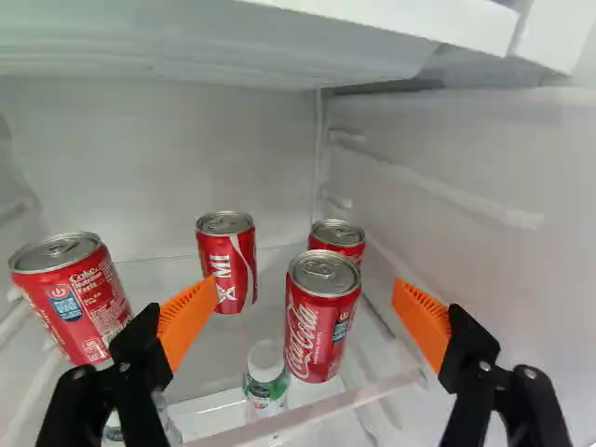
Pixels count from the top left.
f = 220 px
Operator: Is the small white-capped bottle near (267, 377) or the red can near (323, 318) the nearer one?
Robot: The red can.
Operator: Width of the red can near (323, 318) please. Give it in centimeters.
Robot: 5.0 cm.
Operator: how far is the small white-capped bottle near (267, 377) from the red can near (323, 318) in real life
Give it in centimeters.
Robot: 13.4 cm.
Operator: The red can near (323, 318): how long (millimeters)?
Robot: 111 mm.
